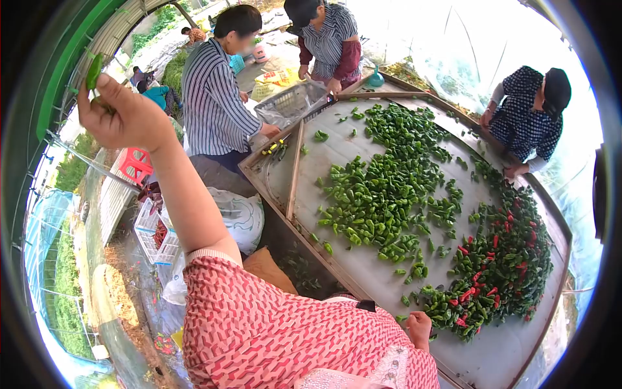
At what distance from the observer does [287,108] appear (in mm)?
1373

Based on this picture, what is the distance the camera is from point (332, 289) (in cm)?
130.3

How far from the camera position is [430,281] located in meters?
0.58

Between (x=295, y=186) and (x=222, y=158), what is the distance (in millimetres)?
555

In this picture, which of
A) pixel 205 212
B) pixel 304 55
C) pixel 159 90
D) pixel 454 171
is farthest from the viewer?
pixel 159 90

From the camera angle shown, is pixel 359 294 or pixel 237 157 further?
pixel 237 157

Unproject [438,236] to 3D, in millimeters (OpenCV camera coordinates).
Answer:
(531, 174, 650)

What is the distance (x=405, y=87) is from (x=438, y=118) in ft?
1.22

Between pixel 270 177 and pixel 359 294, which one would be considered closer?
pixel 359 294

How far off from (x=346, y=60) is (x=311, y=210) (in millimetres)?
890

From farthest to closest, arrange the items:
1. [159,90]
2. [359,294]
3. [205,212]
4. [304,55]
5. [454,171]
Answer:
[159,90], [304,55], [454,171], [359,294], [205,212]

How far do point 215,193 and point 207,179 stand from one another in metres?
0.68

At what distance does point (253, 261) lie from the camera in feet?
4.17

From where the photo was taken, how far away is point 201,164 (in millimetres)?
1991

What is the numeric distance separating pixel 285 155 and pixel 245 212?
532mm

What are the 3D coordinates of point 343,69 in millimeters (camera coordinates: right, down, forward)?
(228, -739, 1015)

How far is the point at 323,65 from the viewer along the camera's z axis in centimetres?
114.8

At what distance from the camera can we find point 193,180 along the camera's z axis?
0.26m

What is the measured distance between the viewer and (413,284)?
0.59m

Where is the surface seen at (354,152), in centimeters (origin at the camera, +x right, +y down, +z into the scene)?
(23.7, -19.7, 92.2)

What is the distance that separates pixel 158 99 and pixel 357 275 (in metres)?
3.09

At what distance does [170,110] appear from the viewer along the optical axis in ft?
7.41
